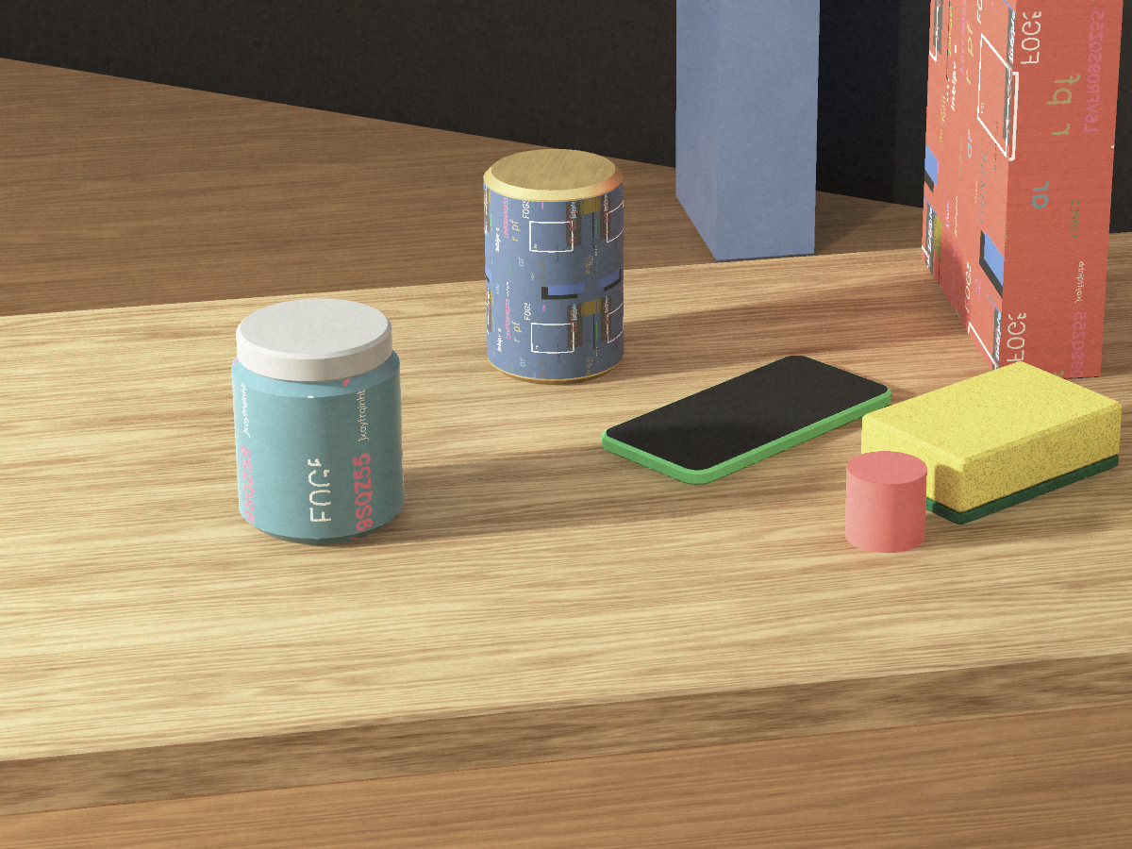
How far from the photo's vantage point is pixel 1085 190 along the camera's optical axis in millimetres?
1699

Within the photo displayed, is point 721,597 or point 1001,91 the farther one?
point 1001,91

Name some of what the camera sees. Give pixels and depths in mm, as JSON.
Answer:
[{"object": "cylinder", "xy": [886, 501], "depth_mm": 1541}, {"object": "jar", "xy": [318, 421], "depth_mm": 1534}]

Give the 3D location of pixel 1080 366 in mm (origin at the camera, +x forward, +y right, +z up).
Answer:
(1740, 274, 31)

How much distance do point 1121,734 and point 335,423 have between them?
1.57 meters

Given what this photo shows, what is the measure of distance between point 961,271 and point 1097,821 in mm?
1117

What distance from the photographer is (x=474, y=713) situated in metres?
1.42

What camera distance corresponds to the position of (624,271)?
1.90m

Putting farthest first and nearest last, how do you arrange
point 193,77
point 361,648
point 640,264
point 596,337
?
1. point 193,77
2. point 640,264
3. point 596,337
4. point 361,648

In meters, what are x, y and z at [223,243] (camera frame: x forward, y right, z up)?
(4.126, -0.433, 0.228)

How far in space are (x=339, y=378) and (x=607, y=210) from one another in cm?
23.9

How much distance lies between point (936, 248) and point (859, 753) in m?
1.13

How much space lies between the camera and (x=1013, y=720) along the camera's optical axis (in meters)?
2.98

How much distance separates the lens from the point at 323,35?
456.5cm

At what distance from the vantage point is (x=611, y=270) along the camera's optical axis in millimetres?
1729

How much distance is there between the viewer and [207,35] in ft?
15.29

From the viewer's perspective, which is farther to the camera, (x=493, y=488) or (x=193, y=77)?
(x=193, y=77)

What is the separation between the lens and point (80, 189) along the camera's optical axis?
4320mm
